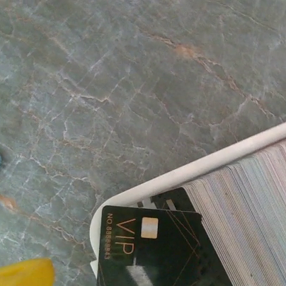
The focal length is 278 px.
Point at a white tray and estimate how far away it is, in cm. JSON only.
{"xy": [246, 145], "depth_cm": 17.1}
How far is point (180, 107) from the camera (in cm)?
21.0
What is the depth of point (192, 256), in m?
0.147
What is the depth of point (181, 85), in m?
0.212
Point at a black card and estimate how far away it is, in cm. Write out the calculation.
Location: (143, 262)
Opposite edges: (97, 272), (196, 279)
Size in pixels = √((196 − 97)² + (279 − 272)²) = 99 px
Physical size ≈ 5.3 cm
Depth = focal length × physical size / size in pixels = 278 × 5.3 / 99 = 14.9 cm
